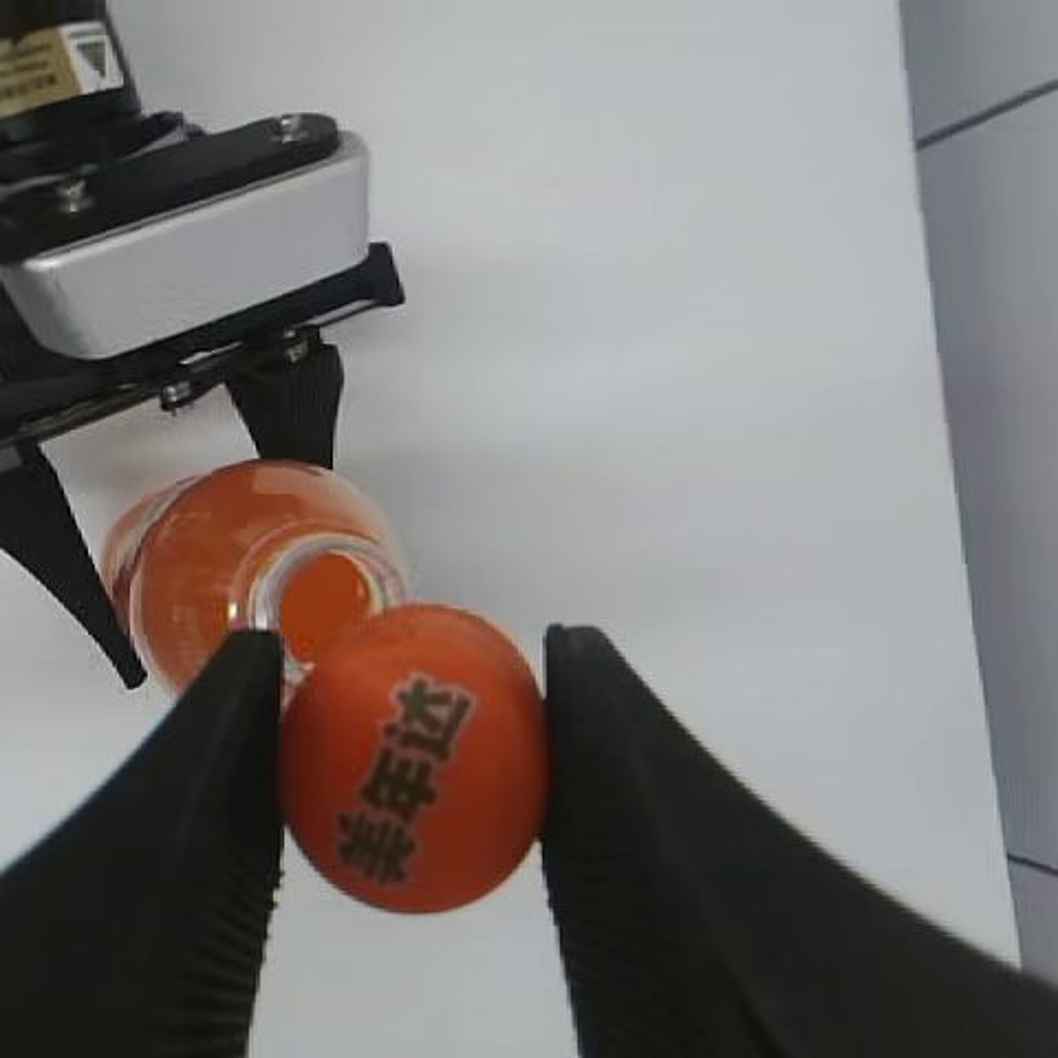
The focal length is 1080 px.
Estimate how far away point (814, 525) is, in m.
0.485
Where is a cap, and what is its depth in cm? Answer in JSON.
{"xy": [413, 757], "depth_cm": 10.9}
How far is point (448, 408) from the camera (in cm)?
43.5
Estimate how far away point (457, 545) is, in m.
0.433
